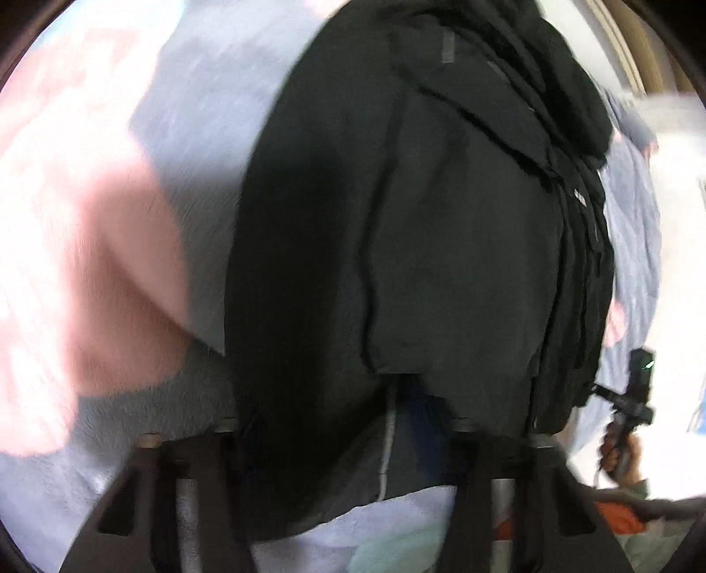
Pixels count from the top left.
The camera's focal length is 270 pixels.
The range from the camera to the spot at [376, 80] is 10.4 cm.
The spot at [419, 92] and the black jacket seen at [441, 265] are 10.0 cm apart.
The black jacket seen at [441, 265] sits 11.9 cm from the camera.
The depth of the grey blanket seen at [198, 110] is 6.9 cm.
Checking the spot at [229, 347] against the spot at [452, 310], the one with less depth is the spot at [229, 347].
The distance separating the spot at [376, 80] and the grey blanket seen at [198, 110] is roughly 8.8 cm.
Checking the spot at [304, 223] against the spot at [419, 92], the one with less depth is the spot at [304, 223].
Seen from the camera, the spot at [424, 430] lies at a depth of 8.7 cm.
